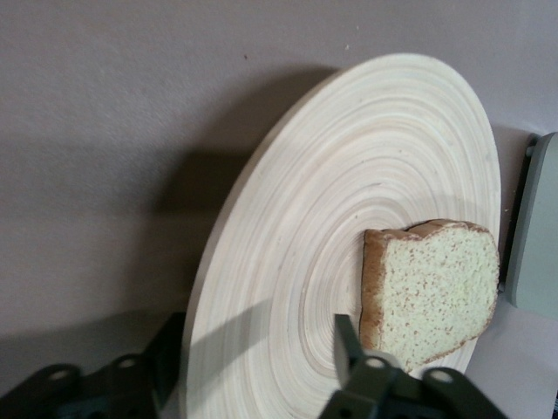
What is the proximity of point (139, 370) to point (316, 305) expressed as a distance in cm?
11.2

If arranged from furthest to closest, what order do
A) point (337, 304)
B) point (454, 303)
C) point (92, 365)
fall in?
point (454, 303) → point (337, 304) → point (92, 365)

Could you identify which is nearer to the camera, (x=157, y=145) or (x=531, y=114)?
(x=157, y=145)

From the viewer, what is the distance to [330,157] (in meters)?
0.173

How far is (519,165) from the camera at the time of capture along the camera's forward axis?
17.47 inches

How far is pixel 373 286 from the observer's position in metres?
0.223

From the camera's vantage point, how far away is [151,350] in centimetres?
12.3

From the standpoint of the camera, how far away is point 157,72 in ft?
0.455

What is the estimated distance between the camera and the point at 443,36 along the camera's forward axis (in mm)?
273

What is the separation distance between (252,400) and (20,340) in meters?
0.104

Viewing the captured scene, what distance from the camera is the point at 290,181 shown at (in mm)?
155

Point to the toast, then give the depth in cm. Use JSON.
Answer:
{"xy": [432, 292], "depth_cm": 25.3}

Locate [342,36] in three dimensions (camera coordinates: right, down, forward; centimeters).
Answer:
(3.6, -10.6, 20.2)

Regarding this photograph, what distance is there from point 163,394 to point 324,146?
127 millimetres

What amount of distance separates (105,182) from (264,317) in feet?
0.310

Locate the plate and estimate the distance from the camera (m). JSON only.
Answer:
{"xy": [349, 193], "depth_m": 0.199}

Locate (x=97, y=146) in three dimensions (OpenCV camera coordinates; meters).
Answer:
(-0.071, -0.026, 0.129)

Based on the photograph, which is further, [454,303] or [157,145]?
[454,303]

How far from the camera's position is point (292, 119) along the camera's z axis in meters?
0.141
